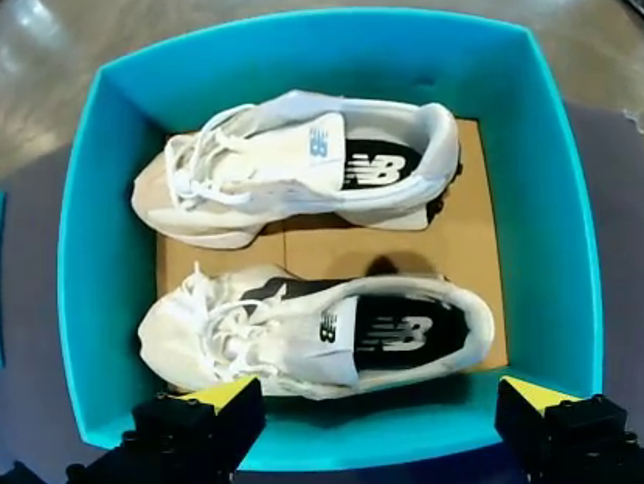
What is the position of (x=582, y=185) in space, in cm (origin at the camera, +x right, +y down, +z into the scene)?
(17.0, -4.2, 16.4)

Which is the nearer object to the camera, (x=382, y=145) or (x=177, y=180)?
(x=177, y=180)

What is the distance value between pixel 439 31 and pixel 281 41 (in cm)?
12.3

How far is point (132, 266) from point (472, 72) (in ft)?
1.18

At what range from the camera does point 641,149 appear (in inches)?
11.97

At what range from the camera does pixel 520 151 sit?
0.23m

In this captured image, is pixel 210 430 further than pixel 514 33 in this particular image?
No

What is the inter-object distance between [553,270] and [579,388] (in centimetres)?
9.2

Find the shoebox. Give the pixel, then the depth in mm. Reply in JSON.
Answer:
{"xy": [329, 444], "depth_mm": 169}

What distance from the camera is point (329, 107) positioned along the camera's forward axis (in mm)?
232

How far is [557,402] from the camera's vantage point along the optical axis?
6.8 cm

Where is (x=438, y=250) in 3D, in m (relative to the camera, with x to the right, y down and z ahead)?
(0.110, 0.008, 0.297)

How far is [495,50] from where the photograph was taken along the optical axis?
0.695 feet

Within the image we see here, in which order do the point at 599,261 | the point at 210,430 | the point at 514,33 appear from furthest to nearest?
the point at 599,261, the point at 514,33, the point at 210,430

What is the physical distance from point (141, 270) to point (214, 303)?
0.12 meters

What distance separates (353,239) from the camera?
305 millimetres

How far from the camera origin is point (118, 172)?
0.26 metres

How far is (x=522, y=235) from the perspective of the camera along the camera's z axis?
0.805 feet
